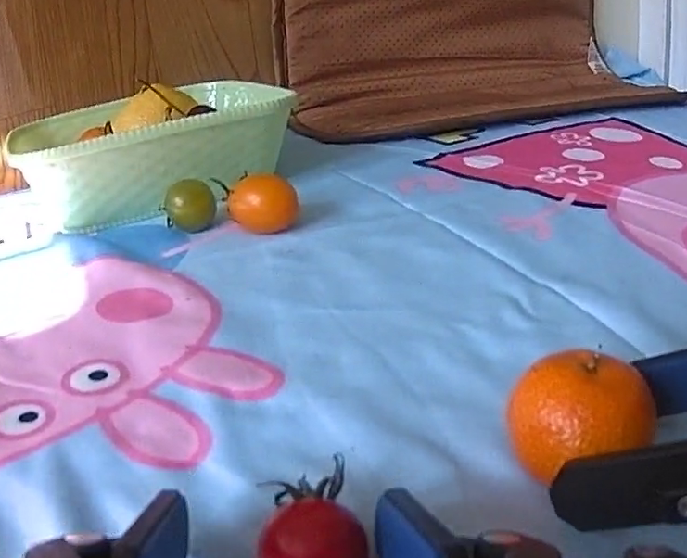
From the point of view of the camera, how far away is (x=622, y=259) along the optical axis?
0.297m

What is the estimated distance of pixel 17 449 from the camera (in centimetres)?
20.0

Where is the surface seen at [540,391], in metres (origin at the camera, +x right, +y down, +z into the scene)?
(0.052, 0.029, 0.175)

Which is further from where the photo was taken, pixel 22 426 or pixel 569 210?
pixel 569 210

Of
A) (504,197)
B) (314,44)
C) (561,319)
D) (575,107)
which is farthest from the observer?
(314,44)

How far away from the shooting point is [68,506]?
177 mm

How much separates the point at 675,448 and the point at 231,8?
1.762ft

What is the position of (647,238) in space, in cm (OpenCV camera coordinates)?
(14.9, -2.2, 31.5)

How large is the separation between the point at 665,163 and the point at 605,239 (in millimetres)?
151

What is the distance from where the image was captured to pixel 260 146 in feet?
1.309

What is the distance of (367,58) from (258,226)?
1.109 ft

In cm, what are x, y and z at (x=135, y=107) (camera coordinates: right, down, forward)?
(-13.6, -11.7, 43.7)

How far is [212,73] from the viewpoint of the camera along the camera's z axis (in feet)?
1.923

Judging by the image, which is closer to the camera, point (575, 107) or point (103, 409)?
point (103, 409)

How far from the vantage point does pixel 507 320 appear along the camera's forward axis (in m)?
0.254

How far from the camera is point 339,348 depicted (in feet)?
0.800

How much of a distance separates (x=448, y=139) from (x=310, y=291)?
0.251 metres

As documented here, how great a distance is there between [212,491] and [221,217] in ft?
0.700

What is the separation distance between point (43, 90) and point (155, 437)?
16.76 inches

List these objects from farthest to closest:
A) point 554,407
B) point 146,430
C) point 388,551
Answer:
point 146,430 > point 554,407 > point 388,551

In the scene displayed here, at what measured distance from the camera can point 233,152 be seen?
0.390 meters

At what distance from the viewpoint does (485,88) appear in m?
0.641

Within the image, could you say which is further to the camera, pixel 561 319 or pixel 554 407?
pixel 561 319
